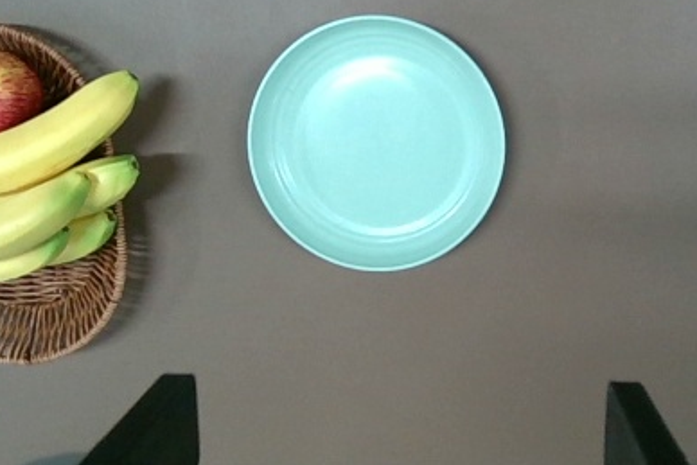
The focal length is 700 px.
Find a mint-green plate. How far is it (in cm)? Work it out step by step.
Location: (376, 142)
Endpoints: (247, 143), (505, 143)
Size in pixels = 505 - 247 = 258 px
Physical size: about 20.0 cm
Depth = focal length * physical size / size in pixels = 700 * 20.0 / 258 = 54.3 cm
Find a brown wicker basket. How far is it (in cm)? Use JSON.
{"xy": [29, 320], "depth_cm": 58.6}
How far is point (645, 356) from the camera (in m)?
0.58
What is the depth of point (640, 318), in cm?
57.4
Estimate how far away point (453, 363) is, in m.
0.59
